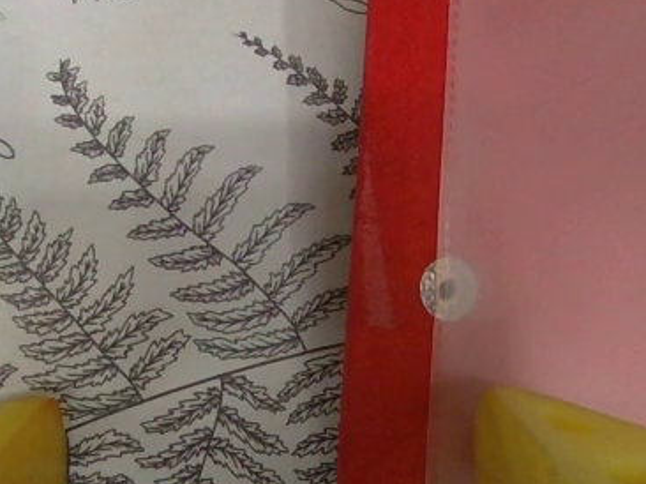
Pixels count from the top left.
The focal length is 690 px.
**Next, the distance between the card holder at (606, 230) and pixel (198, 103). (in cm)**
Straight line: 6.6 cm.

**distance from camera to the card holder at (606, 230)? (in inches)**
It's roughly 4.3 in from the lens.

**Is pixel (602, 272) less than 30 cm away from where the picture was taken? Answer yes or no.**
yes

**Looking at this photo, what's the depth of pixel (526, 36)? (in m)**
0.103 m.

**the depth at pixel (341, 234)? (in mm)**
I'd say 108 mm.

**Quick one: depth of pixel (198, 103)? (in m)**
About 0.104 m from the camera.

